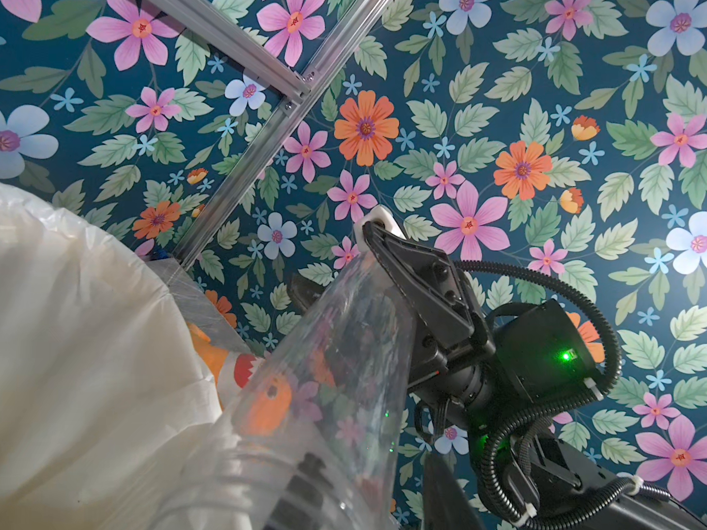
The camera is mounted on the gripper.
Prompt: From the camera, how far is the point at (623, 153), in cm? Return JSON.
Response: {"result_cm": 52}

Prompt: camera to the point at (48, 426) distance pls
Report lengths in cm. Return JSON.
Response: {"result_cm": 21}

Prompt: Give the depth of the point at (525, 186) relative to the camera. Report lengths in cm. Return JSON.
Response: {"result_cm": 57}

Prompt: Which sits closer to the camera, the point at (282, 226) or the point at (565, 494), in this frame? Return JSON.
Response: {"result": "point at (565, 494)"}

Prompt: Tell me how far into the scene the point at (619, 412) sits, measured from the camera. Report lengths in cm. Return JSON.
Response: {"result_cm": 56}

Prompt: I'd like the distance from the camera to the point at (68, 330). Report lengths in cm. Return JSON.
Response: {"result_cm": 21}

